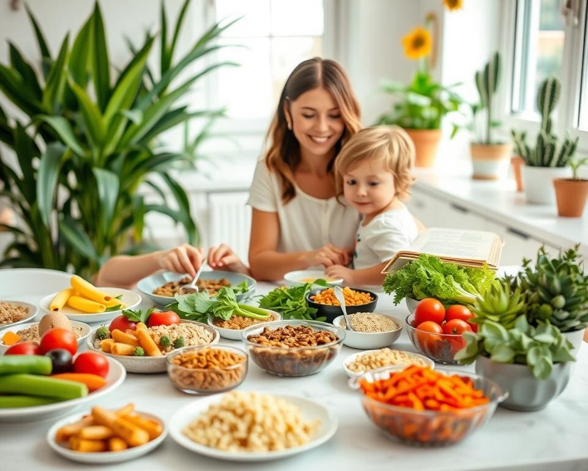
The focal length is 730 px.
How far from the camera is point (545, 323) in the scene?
1.23m

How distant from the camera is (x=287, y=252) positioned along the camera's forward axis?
2385 mm

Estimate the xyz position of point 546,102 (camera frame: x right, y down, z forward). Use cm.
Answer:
(104, -55, 301)

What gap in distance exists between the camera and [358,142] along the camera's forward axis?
2043mm

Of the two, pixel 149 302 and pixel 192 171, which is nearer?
pixel 149 302

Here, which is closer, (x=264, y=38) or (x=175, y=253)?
(x=175, y=253)

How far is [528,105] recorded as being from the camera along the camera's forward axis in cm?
378

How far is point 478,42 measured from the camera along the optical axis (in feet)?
12.9

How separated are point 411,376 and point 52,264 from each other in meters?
2.40

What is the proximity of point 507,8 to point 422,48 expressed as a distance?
49 centimetres

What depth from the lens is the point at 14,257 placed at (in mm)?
3238

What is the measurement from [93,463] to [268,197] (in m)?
1.42

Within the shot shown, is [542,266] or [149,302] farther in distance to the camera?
[149,302]

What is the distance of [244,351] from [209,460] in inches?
11.0

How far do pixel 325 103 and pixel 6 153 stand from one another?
226cm

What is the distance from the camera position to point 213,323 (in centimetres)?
158

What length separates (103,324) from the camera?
1655 millimetres

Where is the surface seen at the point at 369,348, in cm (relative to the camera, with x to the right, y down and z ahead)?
(15, 23, 149)

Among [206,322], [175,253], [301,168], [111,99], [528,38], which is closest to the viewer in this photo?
[206,322]

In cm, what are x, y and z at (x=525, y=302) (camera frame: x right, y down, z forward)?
(41, 12, 127)

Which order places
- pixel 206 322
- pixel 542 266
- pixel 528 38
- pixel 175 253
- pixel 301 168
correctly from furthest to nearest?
1. pixel 528 38
2. pixel 301 168
3. pixel 175 253
4. pixel 206 322
5. pixel 542 266

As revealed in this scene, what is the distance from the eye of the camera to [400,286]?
159 cm

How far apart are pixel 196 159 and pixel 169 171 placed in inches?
10.9
